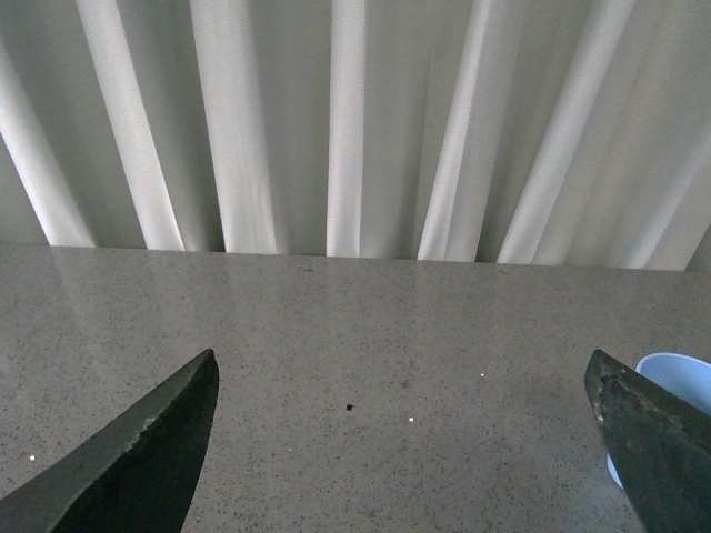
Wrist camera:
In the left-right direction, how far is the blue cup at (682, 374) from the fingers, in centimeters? From here, 25.1 centimeters to the right.
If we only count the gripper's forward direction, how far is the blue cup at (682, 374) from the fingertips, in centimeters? 18.3 centimeters along the approach axis.
